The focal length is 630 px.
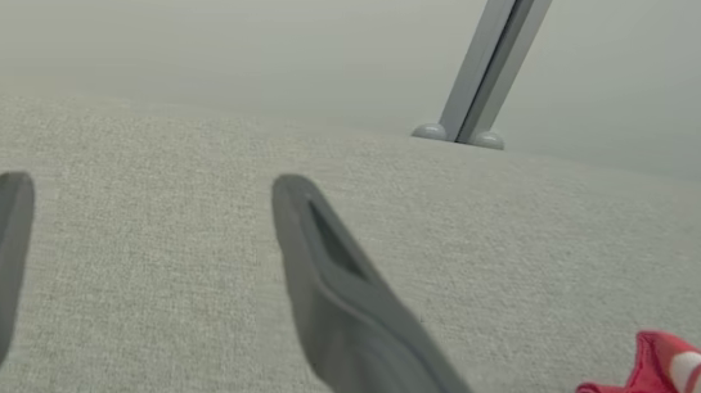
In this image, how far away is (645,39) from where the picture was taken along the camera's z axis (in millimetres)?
799

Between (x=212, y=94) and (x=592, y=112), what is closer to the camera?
(x=212, y=94)

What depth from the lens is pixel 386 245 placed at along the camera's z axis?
13.99 inches

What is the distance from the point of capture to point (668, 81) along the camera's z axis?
2.739 feet

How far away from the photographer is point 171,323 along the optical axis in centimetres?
26.6

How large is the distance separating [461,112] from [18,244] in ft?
2.556

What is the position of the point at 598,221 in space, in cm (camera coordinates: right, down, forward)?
(14.6, 1.4, 44.1)

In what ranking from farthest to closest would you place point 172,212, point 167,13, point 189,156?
point 167,13 → point 189,156 → point 172,212

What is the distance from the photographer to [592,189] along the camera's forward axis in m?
0.485

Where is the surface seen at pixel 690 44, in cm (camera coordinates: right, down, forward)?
(37.0, -17.4, 81.0)

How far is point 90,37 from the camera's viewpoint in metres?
0.699

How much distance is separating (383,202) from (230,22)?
0.409m

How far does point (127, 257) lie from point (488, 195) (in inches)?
9.43

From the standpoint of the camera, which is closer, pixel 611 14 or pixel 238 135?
pixel 238 135

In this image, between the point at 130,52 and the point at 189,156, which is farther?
the point at 130,52

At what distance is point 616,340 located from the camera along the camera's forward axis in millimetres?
340

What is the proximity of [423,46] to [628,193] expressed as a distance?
0.337m

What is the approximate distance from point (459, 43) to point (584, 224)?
0.391m

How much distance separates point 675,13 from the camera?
78.5cm

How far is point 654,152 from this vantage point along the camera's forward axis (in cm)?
89.2

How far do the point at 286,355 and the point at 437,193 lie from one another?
18.2cm

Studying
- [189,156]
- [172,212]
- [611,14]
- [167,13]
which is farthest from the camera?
[611,14]

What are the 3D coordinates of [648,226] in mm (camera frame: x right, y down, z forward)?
(179, 17, 453)
